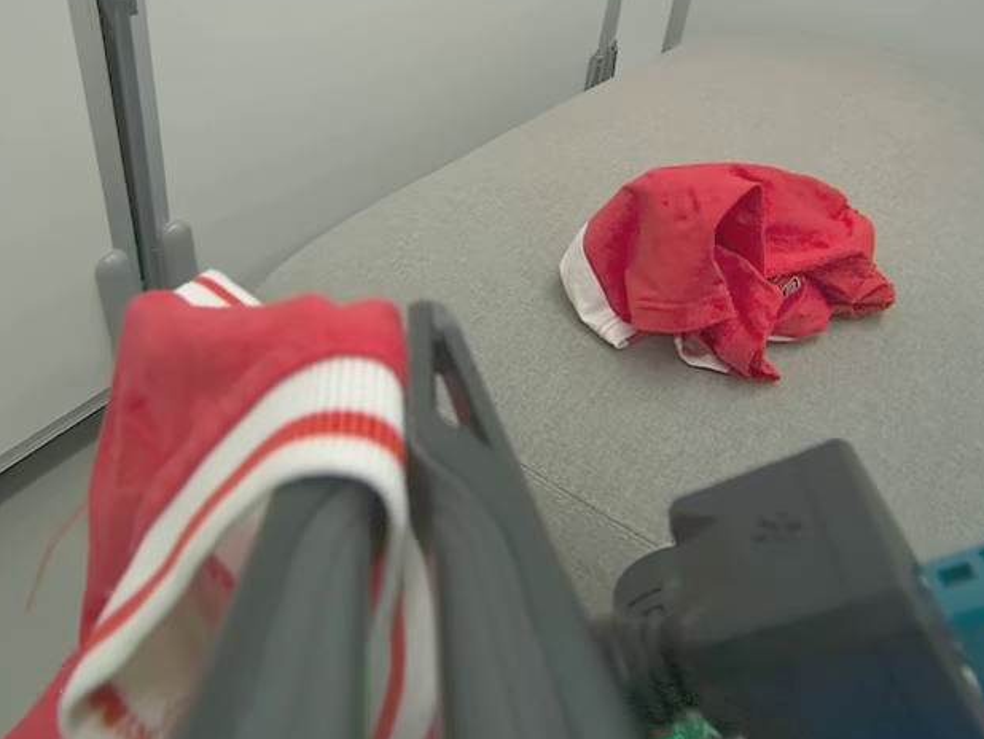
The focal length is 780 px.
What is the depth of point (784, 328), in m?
0.504
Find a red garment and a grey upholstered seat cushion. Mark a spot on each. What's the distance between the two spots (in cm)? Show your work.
Red garment: at (718, 260), depth ≈ 49.0 cm
Grey upholstered seat cushion: at (938, 383), depth ≈ 49.8 cm
Gap across the image ≈ 16.8 cm
Depth gap = 49.8 − 49.0 = 0.8 cm
Distance = √(gap across the image² + depth gap²) = √(16.8² + 0.8²) = 16.8 cm
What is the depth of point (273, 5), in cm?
84.9
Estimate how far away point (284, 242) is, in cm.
102.2
